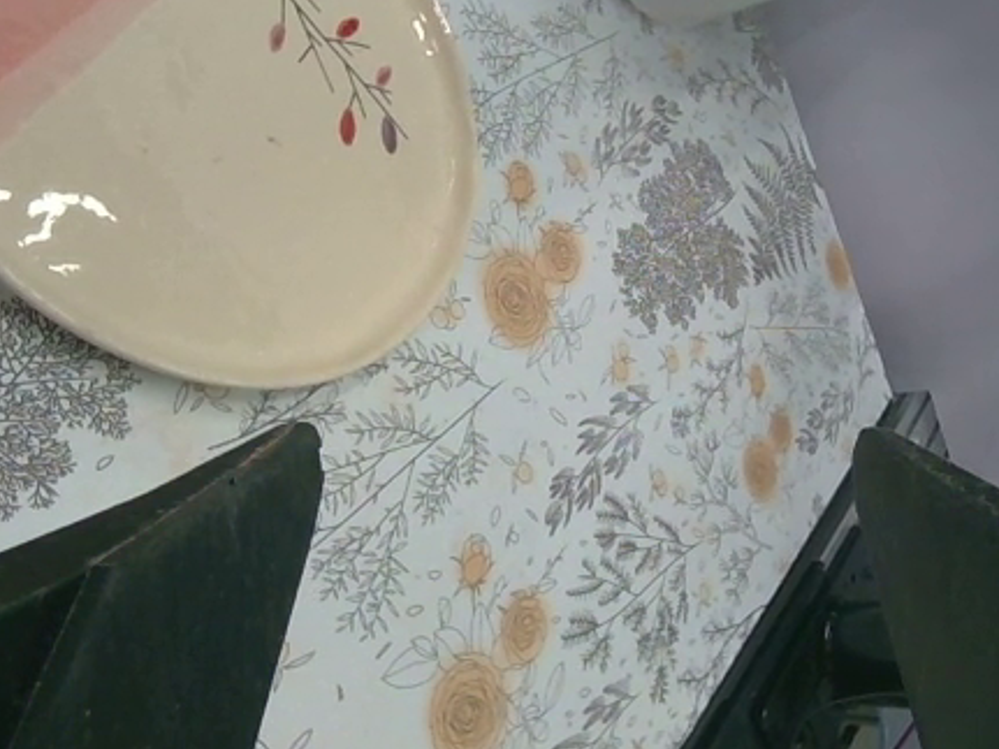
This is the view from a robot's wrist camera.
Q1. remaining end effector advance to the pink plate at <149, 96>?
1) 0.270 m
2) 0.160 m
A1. 2

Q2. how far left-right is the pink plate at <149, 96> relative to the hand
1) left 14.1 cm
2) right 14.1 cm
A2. 1

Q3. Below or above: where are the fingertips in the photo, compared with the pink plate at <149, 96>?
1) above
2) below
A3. 2

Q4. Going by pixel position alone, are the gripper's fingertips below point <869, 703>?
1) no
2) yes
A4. 1

